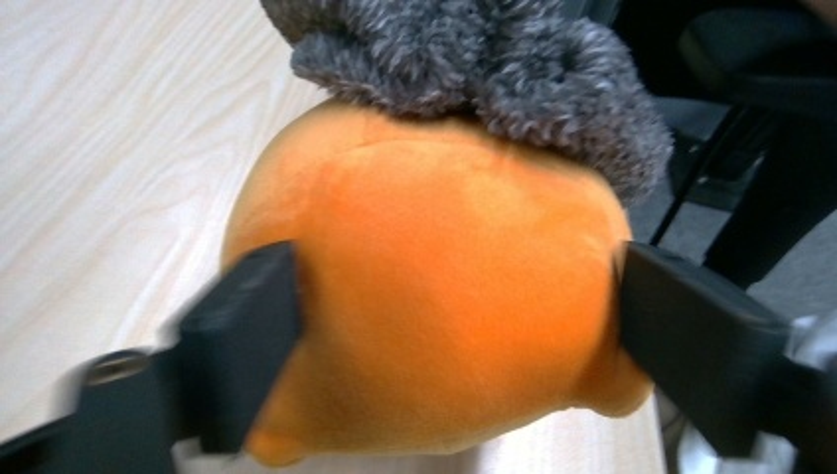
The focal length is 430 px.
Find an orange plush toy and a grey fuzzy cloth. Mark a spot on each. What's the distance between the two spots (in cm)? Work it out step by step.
Orange plush toy: at (441, 198), depth ≈ 8.3 cm
Grey fuzzy cloth: at (423, 58), depth ≈ 9.8 cm
Gap in the image plane ≈ 3.4 cm
Depth gap = 9.8 − 8.3 = 1.5 cm
Total distance = √(gap in the image plane² + depth gap²) = √(3.4² + 1.5²) = 3.7 cm
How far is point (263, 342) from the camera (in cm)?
7.0
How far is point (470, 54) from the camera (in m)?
0.097
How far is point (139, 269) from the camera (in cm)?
19.1
